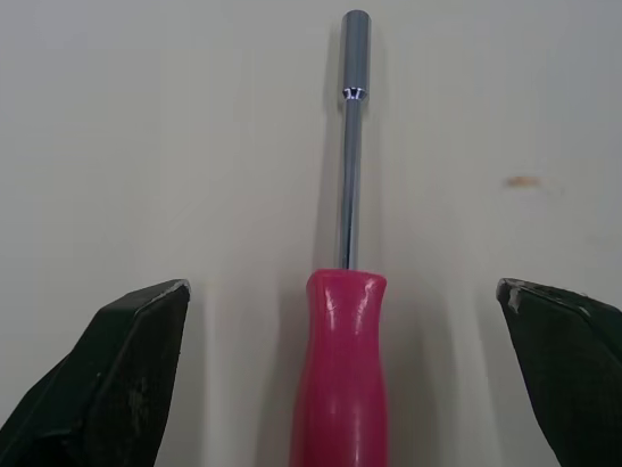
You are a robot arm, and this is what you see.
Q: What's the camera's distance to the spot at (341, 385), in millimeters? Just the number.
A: 92
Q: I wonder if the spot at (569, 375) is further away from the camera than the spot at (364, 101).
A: No.
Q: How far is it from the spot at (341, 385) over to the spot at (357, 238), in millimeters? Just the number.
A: 42
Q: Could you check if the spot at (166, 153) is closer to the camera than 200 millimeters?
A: Yes.
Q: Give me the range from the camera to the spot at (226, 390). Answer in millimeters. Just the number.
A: 106
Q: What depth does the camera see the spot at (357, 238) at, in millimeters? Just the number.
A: 121
